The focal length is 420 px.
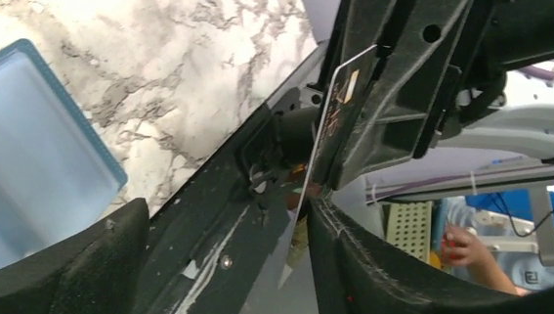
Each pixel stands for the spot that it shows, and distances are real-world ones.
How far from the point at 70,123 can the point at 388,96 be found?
17.2 centimetres

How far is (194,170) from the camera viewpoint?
13.70 inches

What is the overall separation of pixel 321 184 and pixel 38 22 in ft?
0.637

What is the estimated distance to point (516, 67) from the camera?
0.279 meters

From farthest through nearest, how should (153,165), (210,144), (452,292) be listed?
(210,144) > (153,165) > (452,292)

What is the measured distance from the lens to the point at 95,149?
249mm

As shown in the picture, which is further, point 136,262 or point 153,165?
point 153,165

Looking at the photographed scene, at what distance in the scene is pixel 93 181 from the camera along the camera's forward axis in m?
0.240

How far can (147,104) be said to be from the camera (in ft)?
1.009

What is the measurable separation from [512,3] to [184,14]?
0.251 m

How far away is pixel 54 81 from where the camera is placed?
231 millimetres

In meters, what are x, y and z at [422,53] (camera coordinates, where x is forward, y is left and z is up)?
(0.184, -0.062, 0.044)

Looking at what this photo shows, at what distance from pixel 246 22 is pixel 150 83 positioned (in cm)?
19.9

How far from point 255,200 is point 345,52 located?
25.7cm

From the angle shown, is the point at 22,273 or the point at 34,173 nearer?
the point at 22,273

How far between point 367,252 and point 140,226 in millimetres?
75

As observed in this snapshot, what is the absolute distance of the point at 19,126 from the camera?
20.3 centimetres

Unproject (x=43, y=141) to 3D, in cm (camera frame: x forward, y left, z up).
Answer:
(21.4, 12.3, 0.8)

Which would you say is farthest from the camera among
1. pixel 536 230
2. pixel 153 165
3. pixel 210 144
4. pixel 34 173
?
pixel 536 230

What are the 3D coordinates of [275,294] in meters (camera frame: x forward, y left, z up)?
(0.432, 0.003, -0.140)

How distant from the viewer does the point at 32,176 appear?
20.6cm

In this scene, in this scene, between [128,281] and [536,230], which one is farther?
[536,230]

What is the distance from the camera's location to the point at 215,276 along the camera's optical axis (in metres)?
0.348
